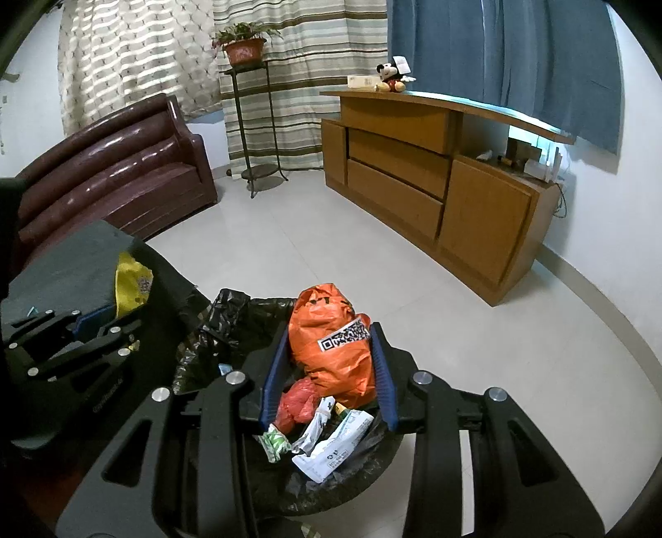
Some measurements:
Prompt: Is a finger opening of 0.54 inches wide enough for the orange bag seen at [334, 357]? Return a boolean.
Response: False

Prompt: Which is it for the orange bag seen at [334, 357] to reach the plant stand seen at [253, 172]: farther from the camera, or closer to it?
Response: farther

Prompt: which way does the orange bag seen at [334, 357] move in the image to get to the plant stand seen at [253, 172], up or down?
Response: up

